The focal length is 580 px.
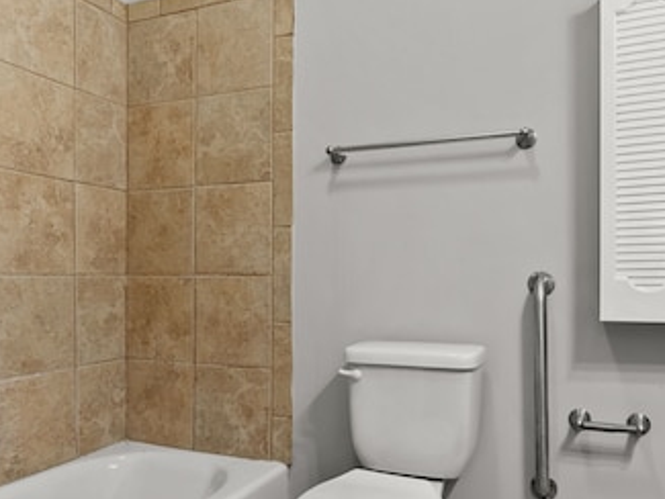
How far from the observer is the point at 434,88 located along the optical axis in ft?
6.10

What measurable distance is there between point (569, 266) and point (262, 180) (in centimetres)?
105

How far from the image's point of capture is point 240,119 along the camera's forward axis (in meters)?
2.10

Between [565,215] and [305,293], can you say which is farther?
[305,293]

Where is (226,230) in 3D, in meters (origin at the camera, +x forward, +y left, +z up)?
(2.10, 0.38, 0.07)

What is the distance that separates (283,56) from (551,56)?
877 millimetres

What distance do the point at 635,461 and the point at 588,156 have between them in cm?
87

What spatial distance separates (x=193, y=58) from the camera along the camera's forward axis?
218cm

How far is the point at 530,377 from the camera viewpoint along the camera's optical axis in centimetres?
171

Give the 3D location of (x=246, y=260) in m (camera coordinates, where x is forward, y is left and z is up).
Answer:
(2.07, 0.30, -0.04)

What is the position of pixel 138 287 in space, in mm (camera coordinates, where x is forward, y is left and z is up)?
(2242, 744, -148)

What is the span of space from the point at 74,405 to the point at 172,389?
1.10ft

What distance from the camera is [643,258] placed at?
4.92ft

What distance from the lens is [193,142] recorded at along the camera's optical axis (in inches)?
85.2

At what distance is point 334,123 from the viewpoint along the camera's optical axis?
6.52 ft

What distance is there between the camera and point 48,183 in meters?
1.96

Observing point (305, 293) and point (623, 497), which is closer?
point (623, 497)

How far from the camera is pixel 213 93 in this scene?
2.14 metres

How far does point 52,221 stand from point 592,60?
69.1 inches

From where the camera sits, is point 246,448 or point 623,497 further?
point 246,448

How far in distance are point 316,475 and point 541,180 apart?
121cm
